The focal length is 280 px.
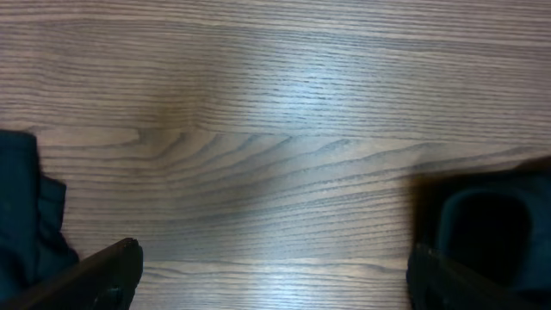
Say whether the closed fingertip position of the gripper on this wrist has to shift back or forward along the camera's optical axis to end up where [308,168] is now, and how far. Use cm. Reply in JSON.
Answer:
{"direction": "forward", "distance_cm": 16.5}

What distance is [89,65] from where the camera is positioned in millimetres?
228

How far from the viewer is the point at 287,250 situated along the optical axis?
271 mm

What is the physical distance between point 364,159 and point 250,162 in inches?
4.23

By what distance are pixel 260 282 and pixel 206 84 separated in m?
0.19

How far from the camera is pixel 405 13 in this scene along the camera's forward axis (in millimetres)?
245

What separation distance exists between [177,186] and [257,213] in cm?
7.7

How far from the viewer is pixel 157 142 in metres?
0.24

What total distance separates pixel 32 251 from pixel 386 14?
1.196ft

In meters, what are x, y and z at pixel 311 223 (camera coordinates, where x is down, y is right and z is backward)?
(0.065, 0.033, -0.269)

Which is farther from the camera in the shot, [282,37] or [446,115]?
[446,115]

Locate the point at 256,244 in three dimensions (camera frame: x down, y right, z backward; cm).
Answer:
(8.5, -2.0, -26.7)

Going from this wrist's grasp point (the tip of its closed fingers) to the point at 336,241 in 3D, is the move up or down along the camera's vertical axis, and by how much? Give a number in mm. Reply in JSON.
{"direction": "down", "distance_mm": 50}

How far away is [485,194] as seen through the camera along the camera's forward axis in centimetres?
25.4

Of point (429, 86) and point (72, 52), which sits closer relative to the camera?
point (72, 52)

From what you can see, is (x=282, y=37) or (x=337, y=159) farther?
(x=337, y=159)

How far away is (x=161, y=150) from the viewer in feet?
0.80

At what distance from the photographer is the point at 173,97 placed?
23.9cm

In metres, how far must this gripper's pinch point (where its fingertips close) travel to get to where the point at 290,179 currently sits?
0.17

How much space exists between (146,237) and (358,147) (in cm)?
21.3

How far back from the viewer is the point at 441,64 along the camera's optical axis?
10.07 inches

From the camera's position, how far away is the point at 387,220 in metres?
0.28

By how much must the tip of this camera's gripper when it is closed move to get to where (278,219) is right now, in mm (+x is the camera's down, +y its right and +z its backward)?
(26, 2, -170)

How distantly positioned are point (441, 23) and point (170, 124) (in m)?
0.26

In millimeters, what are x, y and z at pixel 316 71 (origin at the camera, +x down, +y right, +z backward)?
(-75, 35, -246)
